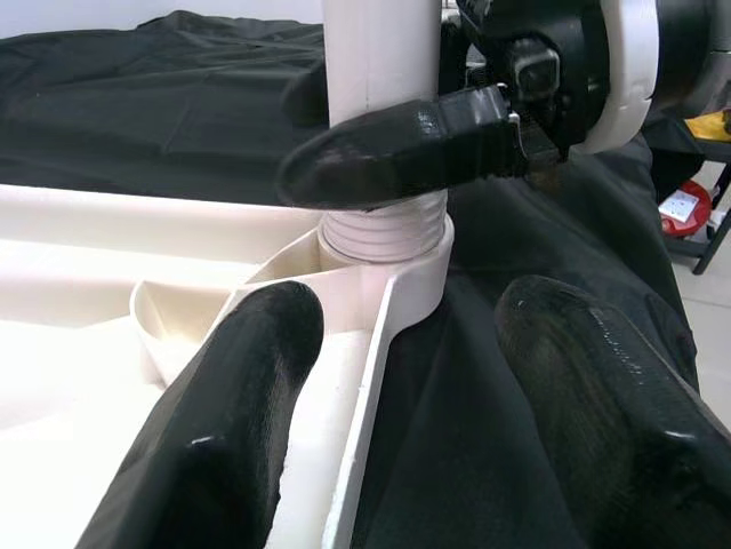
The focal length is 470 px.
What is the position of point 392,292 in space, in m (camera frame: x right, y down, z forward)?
(0.008, 0.006, 0.168)

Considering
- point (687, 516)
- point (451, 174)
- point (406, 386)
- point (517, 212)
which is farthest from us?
point (517, 212)

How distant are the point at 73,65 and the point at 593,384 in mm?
486

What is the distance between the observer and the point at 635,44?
0.117 m

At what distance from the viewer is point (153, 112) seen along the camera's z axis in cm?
33.7

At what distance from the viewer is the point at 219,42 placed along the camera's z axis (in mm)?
497

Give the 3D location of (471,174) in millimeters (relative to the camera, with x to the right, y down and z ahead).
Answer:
(27, -27, 127)

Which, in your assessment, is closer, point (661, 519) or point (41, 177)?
point (661, 519)

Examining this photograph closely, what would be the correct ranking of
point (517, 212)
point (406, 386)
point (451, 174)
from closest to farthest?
point (451, 174) → point (406, 386) → point (517, 212)

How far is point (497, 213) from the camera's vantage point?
0.800 ft

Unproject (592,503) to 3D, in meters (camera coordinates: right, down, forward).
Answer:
(0.031, 0.032, 0.065)

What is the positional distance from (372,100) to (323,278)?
2.57 inches

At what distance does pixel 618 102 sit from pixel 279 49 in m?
0.428

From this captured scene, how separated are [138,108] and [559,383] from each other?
0.365 m

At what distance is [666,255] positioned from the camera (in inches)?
9.05

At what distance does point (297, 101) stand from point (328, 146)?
7.7cm

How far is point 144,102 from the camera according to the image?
0.350 meters

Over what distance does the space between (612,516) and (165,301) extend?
156 mm

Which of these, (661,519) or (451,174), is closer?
(661,519)

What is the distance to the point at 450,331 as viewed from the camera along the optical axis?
0.187 meters

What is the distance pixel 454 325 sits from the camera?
0.189 meters

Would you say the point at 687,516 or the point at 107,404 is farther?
the point at 107,404

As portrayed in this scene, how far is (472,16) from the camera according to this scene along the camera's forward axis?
0.420 ft
